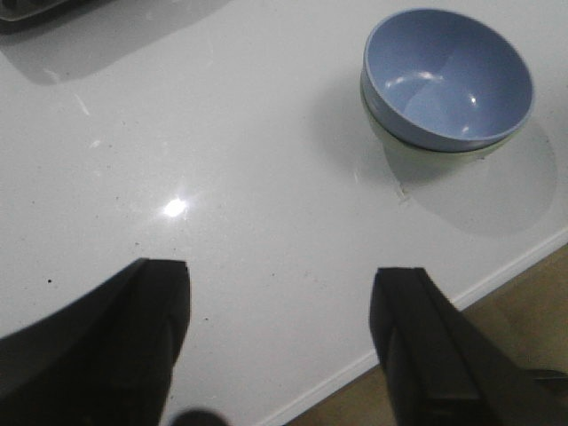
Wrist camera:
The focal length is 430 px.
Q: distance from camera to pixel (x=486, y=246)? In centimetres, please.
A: The depth is 34.6 cm.
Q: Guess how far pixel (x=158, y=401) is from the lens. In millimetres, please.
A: The camera is 88 mm from pixel (x=158, y=401).
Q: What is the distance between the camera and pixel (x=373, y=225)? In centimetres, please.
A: I'd say 36.3 cm.
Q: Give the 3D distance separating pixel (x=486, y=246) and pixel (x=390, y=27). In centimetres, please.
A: Approximately 19.4 cm.
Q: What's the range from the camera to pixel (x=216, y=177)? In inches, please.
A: The depth is 15.8 in.
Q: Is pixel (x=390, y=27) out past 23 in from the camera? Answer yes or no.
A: No.
